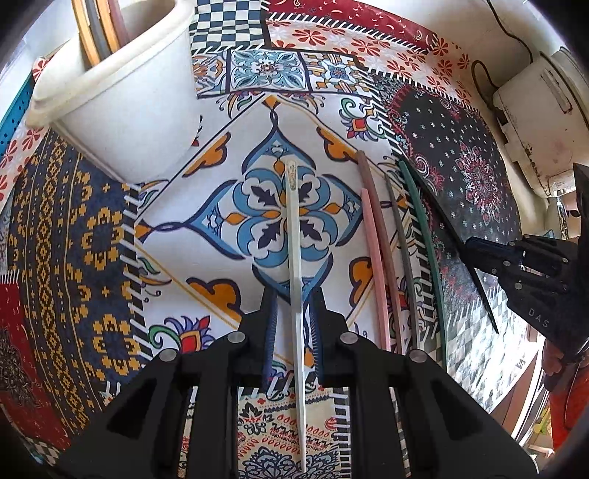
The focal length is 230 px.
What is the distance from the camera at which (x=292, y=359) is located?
0.124 m

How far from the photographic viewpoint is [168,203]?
124 mm

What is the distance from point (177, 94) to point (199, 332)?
0.131 metres

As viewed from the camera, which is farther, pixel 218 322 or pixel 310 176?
pixel 310 176

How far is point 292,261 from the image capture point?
0.133 meters

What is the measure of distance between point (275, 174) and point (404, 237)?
10.1cm

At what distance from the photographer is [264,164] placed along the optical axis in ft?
0.465

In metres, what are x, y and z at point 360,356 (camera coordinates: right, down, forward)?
(0.022, 0.040, 0.066)

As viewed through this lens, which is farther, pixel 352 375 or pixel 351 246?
pixel 351 246

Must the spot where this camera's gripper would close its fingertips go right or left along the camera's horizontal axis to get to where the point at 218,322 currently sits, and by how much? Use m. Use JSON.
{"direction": "left", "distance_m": 0.044}

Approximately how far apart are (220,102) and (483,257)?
24.2 centimetres

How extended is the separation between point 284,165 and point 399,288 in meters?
0.117

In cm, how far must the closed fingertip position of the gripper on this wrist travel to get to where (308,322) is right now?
1.9

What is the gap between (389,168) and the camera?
16.4cm

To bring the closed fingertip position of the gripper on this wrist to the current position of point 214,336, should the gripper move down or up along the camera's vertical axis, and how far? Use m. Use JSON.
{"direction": "down", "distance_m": 0.023}

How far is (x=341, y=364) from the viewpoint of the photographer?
0.221 feet

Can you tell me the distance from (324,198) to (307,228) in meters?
0.023

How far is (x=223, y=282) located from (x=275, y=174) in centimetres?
7.5

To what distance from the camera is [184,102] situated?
99 mm

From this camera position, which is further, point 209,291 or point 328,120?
point 328,120

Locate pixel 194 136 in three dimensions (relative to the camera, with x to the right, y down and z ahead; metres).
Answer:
(-0.068, -0.068, 0.132)

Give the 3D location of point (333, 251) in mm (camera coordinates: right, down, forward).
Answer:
(24, 9, 141)

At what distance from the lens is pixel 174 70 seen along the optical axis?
7.1 centimetres

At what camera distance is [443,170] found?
0.592ft

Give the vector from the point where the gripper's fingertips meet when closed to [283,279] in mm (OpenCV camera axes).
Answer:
(-7, -10, 1)

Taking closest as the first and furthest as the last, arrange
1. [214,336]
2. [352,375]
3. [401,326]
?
[352,375] < [214,336] < [401,326]

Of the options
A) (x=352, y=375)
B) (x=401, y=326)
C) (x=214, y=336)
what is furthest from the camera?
(x=401, y=326)
